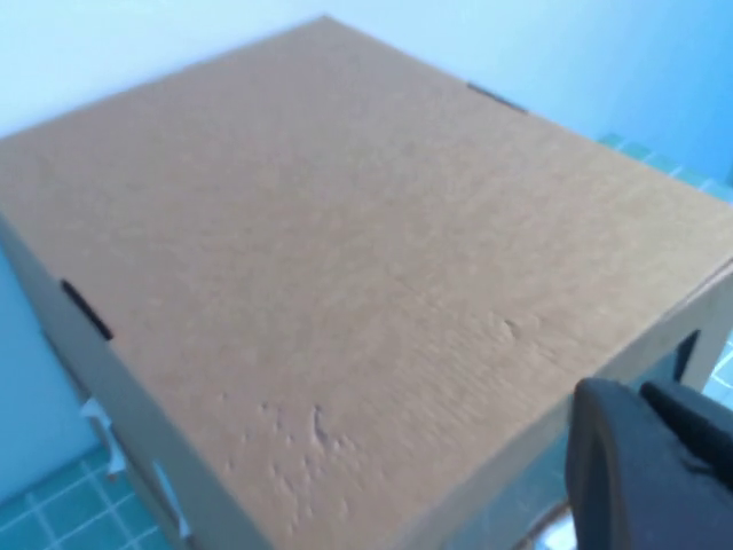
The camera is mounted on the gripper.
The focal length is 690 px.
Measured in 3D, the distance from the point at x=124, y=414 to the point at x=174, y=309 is 8.1 centimetres.
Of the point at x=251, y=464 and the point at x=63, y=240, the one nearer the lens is the point at x=251, y=464.
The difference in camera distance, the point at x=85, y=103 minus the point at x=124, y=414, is 6.9 centimetres.
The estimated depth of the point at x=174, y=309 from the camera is 30.8 centimetres.
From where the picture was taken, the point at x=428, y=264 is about 32.5 centimetres away.
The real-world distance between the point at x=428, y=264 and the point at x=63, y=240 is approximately 18.0 centimetres.
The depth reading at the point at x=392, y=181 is 37.3 centimetres.
